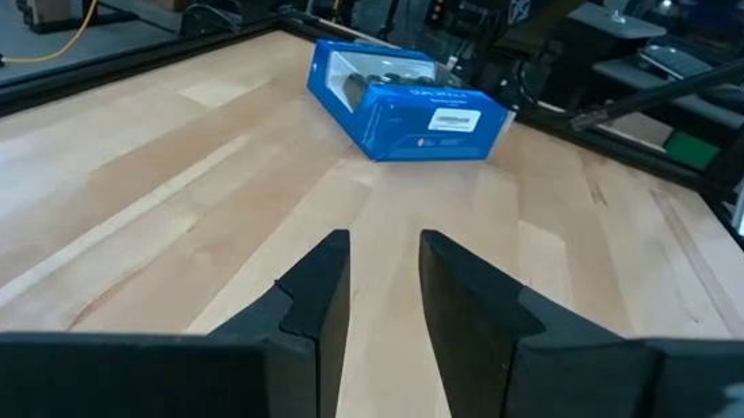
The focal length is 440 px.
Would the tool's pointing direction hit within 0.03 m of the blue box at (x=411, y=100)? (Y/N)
N.
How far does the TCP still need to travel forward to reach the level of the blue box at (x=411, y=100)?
About 0.350 m.
